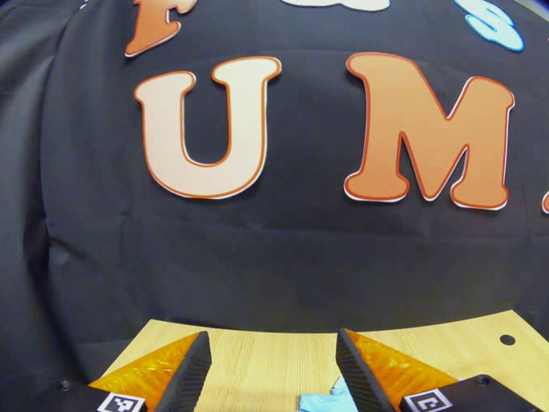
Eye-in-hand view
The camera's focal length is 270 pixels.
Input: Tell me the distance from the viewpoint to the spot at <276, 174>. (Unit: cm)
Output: 30.8
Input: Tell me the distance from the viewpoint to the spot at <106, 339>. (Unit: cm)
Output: 43.5
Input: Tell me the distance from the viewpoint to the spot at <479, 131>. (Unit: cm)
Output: 25.7
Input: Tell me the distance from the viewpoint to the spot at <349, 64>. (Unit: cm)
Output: 26.8
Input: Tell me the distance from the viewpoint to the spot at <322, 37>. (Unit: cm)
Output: 26.5
